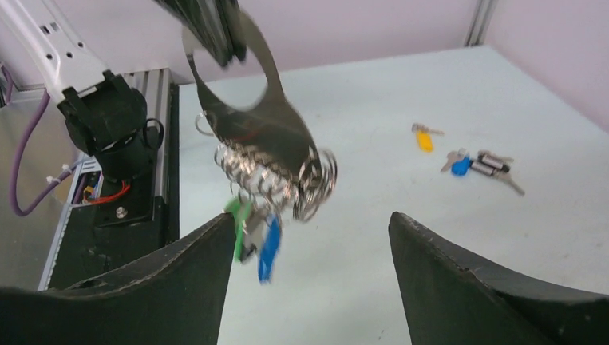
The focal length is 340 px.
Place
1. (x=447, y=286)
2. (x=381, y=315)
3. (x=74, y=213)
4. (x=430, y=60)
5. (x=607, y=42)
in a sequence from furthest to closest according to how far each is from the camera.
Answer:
1. (x=430, y=60)
2. (x=607, y=42)
3. (x=74, y=213)
4. (x=381, y=315)
5. (x=447, y=286)

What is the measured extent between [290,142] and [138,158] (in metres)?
0.403

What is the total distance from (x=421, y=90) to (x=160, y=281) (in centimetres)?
67.2

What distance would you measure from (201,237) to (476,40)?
3.049 ft

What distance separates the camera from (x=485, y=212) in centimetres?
45.6

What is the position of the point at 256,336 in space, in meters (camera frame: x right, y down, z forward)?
(-0.049, 0.169, 0.350)

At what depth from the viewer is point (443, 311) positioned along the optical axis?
8.7 centimetres

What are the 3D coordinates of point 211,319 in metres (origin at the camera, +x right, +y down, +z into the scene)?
(-0.031, 0.049, 0.113)

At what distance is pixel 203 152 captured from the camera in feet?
1.806

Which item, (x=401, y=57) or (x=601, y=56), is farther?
(x=401, y=57)

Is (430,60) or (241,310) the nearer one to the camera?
(241,310)

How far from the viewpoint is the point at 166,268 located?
8.5cm

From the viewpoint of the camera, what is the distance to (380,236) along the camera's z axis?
0.432 metres

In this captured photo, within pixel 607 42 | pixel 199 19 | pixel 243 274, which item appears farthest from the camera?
pixel 607 42

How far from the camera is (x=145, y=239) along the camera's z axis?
0.429m

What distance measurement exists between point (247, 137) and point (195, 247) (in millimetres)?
88

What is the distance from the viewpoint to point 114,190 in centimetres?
47.8

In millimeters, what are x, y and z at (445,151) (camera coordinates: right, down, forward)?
(225, -33, 542)

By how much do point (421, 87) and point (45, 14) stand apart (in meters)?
0.590

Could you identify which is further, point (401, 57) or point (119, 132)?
point (401, 57)

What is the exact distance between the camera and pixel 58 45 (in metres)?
0.378

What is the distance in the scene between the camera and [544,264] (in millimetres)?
397

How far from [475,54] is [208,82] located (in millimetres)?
588
